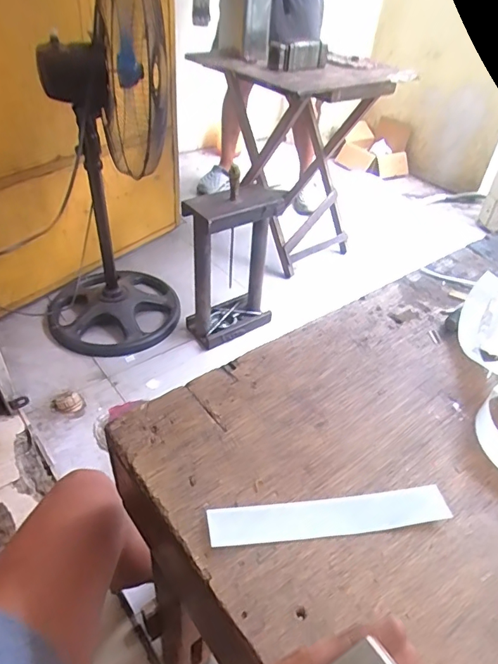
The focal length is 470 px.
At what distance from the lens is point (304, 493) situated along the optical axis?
396mm

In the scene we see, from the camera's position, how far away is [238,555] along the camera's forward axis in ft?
1.16

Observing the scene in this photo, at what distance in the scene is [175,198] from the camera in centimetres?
185.4

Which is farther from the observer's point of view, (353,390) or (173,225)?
(173,225)

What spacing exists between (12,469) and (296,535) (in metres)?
0.79

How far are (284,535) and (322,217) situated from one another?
1599 mm

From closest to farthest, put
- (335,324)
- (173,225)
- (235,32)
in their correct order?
(335,324)
(235,32)
(173,225)

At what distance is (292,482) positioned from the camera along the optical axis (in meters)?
0.40

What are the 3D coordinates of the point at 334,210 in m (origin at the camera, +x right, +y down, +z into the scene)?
(0.343, -0.488, 1.873)

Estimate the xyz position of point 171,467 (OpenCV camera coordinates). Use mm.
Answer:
(-68, 118, 406)

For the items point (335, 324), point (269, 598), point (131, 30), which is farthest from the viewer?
point (131, 30)

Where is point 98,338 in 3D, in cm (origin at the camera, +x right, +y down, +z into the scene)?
(-49.0, 2.2, 151.5)

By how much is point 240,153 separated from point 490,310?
2.19 m

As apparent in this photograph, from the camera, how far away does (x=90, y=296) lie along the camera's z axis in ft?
5.03

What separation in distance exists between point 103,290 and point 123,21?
2.583ft

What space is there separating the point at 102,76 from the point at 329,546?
103.3cm

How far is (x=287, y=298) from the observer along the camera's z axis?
177.3 cm

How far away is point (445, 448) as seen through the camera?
440 millimetres

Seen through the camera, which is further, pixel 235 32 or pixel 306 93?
pixel 235 32

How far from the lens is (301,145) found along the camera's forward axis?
2.00m

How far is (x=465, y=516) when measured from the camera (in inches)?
15.36

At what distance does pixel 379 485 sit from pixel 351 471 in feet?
0.09

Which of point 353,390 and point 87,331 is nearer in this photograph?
point 353,390
